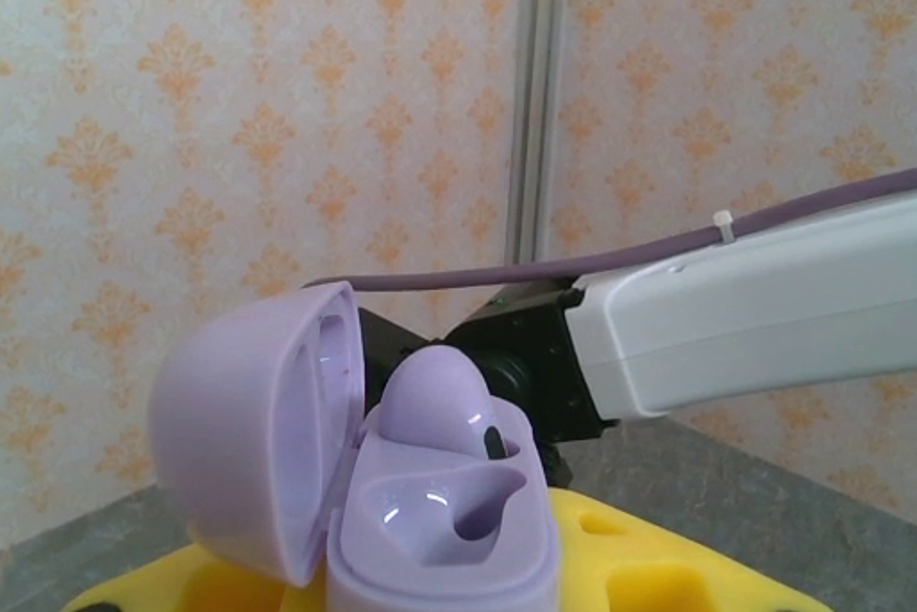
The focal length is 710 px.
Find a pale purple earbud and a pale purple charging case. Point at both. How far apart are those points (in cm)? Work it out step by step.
Pale purple earbud: at (437, 403), depth ≈ 7.8 cm
Pale purple charging case: at (437, 537), depth ≈ 6.6 cm
Offset in the image plane ≈ 1.0 cm
Depth offset = 7.8 - 6.6 = 1.2 cm
Straight-line distance = √(offset in the image plane² + depth offset²) = √(1.0² + 1.2²) = 1.6 cm
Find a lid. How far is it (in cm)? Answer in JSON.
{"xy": [258, 398], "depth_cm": 5.5}
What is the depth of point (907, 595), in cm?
50.6
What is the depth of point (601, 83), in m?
0.763
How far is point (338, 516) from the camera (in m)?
0.063
